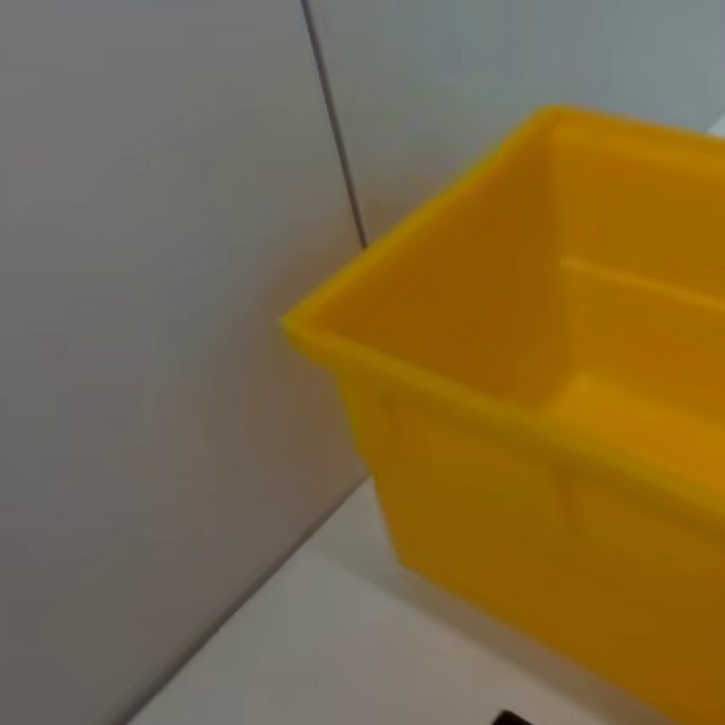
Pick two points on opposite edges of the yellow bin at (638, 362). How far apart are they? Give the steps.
Actual size ~ 18.2 cm
Edges: (641, 124), (641, 696)
Apparent size = 696 - 124 = 572 px
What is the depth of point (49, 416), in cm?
33.2
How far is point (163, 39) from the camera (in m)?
0.33
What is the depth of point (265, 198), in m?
0.38
